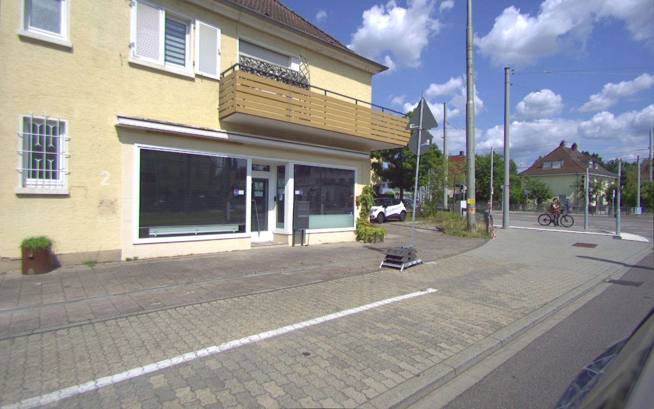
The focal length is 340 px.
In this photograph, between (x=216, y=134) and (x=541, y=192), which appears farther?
(x=541, y=192)

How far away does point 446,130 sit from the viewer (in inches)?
1057

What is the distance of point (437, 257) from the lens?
875cm

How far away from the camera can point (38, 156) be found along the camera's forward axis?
267 inches

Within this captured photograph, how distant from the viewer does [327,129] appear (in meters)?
10.2

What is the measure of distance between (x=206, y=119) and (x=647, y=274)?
35.5 ft

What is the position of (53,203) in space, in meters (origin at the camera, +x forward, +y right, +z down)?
(6.78, -5.39, 0.06)

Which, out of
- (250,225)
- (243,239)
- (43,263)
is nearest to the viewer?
(43,263)

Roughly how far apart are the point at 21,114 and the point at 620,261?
1404cm

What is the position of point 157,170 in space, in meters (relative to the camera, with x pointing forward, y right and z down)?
(8.04, -3.92, -0.68)

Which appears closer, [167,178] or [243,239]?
[167,178]

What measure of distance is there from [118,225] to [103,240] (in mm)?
419

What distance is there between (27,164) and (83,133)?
1.12 metres

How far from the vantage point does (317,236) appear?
1116 centimetres

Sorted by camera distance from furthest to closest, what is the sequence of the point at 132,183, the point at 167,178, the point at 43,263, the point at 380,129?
the point at 380,129 > the point at 167,178 > the point at 132,183 > the point at 43,263

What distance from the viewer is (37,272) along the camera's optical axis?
6.15m

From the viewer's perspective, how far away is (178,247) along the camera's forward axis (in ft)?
27.3

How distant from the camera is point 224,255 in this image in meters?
8.55

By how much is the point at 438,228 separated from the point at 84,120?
15.5m

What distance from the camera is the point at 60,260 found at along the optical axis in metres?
6.82

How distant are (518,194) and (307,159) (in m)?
54.9

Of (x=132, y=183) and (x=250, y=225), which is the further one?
(x=250, y=225)

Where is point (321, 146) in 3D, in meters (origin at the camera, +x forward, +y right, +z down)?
(10.94, -0.05, -1.68)
